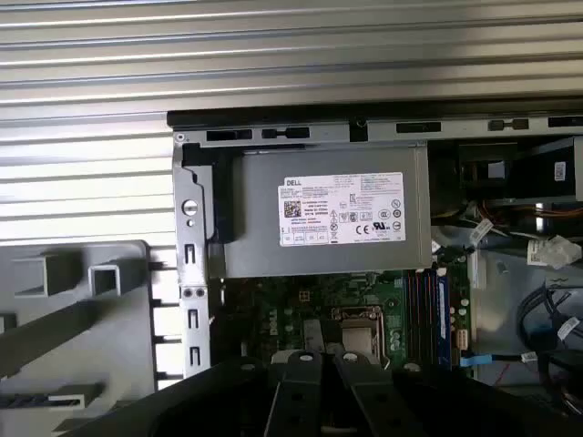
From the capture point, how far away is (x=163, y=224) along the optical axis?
1.243 feet

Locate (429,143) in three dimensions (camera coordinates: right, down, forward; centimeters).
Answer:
(8.6, -4.9, 22.3)

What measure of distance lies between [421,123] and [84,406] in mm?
399

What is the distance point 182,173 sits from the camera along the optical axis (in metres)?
0.208

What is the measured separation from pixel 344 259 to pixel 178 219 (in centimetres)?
10.2

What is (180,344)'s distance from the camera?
382 mm

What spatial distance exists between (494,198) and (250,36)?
0.937ft

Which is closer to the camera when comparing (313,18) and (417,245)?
(417,245)

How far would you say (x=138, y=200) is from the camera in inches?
14.89

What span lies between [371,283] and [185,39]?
12.53 inches

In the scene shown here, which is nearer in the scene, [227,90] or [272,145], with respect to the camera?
[272,145]

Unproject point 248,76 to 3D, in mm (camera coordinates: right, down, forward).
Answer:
(-46, -152, 373)

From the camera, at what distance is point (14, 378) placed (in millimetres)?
374

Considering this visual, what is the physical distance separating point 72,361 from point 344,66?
1.382 feet

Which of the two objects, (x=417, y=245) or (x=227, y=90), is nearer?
(x=417, y=245)

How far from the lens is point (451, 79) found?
371mm

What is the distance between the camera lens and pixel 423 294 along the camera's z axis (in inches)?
14.21

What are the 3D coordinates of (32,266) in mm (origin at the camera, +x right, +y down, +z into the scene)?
(-272, 46, 372)

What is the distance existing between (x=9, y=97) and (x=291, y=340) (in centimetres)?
39.0

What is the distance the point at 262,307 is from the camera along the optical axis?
367 millimetres

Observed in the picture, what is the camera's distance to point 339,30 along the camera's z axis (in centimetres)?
37.1
